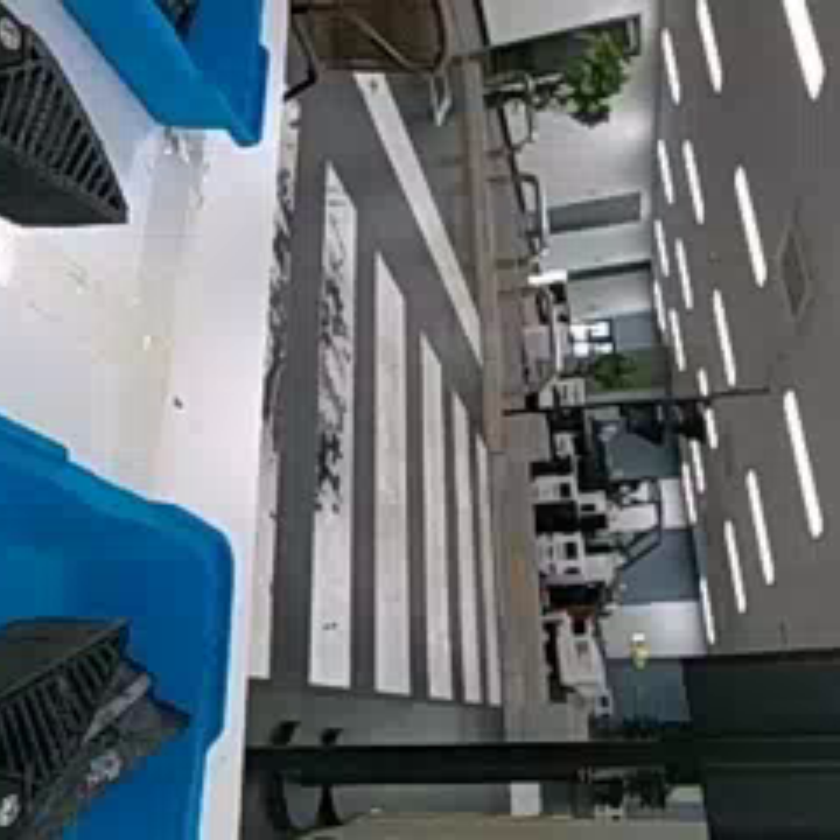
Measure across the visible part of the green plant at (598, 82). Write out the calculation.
Actual size ≈ 54.9 cm
Edge pixels: (567, 67), (617, 92)
Apparent size = √((617 - 567)² + (92 - 67)²) = 56 px
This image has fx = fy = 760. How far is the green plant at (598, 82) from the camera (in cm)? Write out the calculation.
Distance from the camera = focal length × actual size / apparent size = 760 × 54.9 / 56 = 745.1 cm
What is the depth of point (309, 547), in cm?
273.5
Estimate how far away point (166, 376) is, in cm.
56.8
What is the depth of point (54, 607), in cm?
42.8
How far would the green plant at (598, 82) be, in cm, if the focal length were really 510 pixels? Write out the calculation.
Distance from the camera = focal length × actual size / apparent size = 510 × 54.9 / 56 = 500.0 cm
